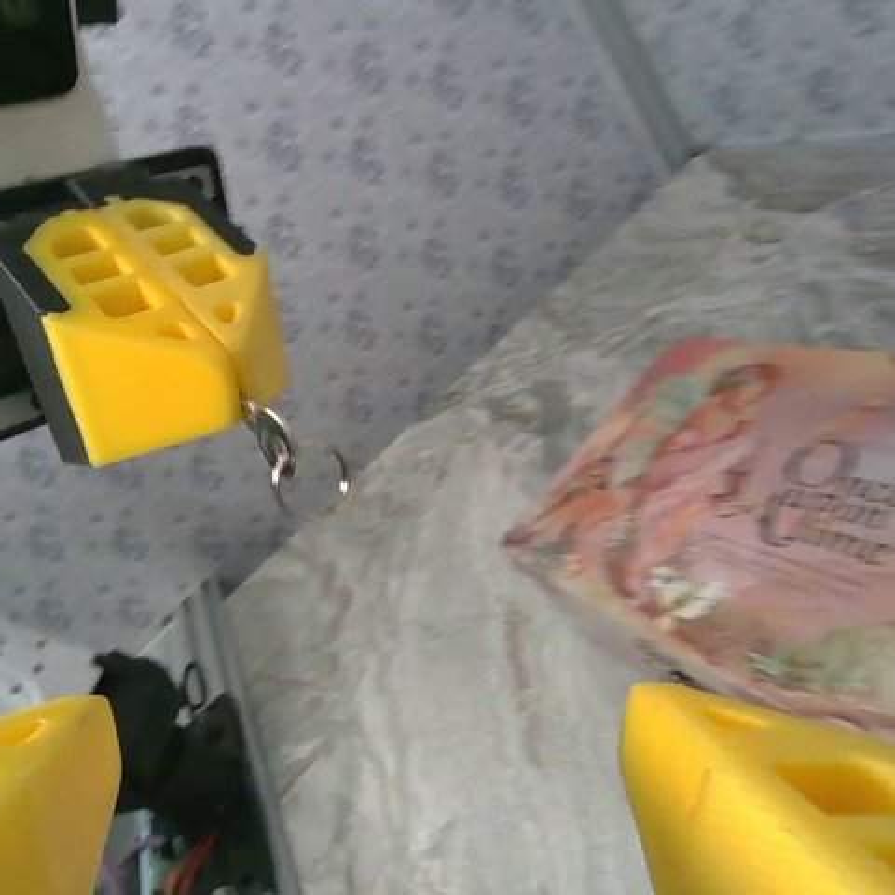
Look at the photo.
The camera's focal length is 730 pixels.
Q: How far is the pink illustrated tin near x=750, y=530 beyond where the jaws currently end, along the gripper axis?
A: Around 20.8 centimetres forward.
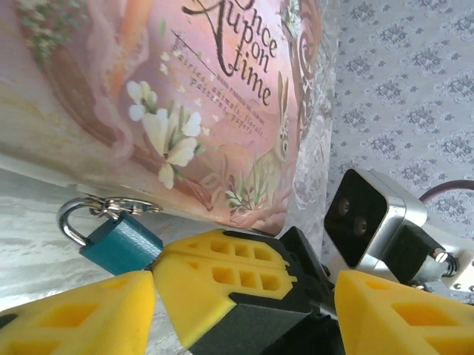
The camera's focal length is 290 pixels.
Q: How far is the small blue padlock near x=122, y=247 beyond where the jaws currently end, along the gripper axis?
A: Around 2.5 centimetres forward.
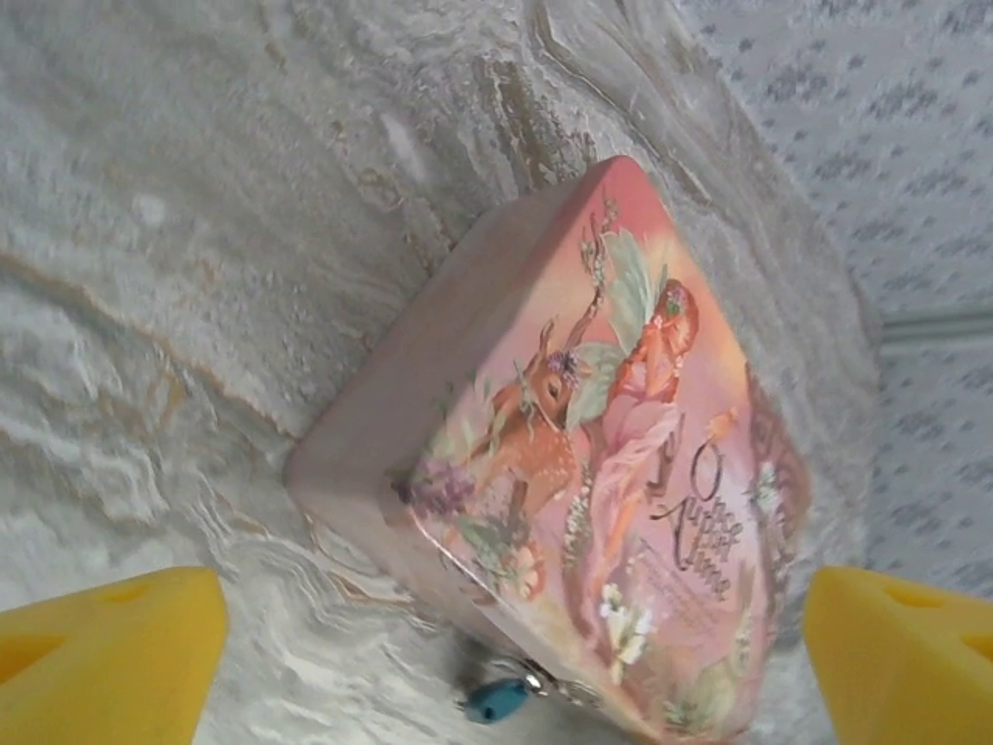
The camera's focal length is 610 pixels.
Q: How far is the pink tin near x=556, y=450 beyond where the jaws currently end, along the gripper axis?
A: Around 11.1 centimetres forward.
